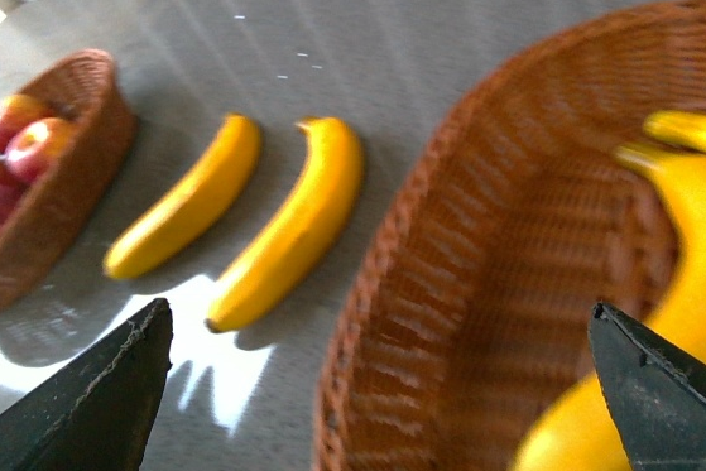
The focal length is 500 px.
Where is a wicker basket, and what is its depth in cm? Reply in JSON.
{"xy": [514, 227], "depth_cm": 29.4}
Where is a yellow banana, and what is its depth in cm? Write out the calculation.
Location: (305, 227)
Edge pixels: (242, 328), (346, 126)
Size in pixels = sqrt((346 - 242)^2 + (328 - 126)^2) = 227 px
Physical size ≈ 16.5 cm
Distance = focal length * physical size / size in pixels = 500 * 16.5 / 227 = 36.3 cm
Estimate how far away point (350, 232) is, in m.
0.36
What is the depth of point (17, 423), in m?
0.07
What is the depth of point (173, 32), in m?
0.67
